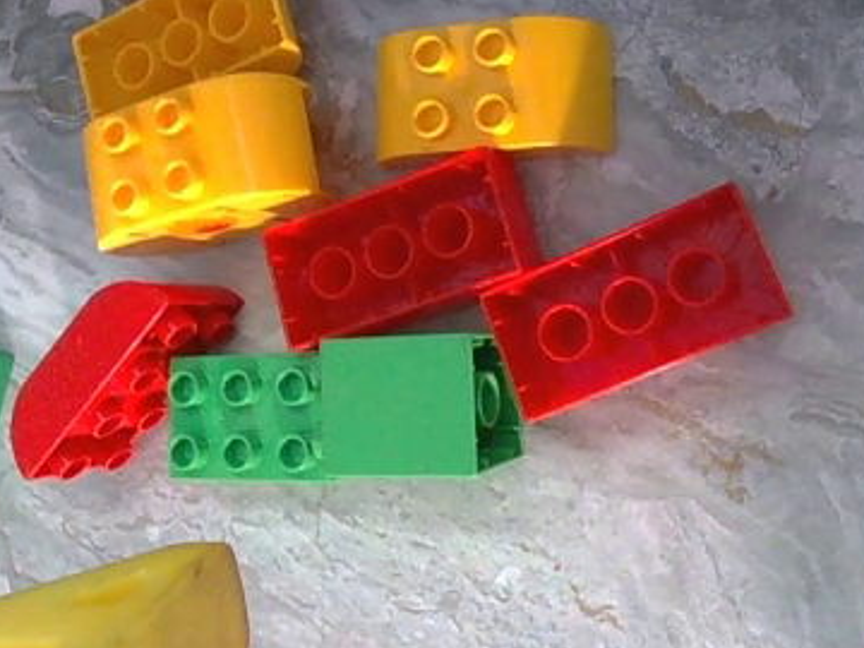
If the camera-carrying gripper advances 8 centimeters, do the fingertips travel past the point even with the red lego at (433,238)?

No.

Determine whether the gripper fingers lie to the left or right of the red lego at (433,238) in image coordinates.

Right.

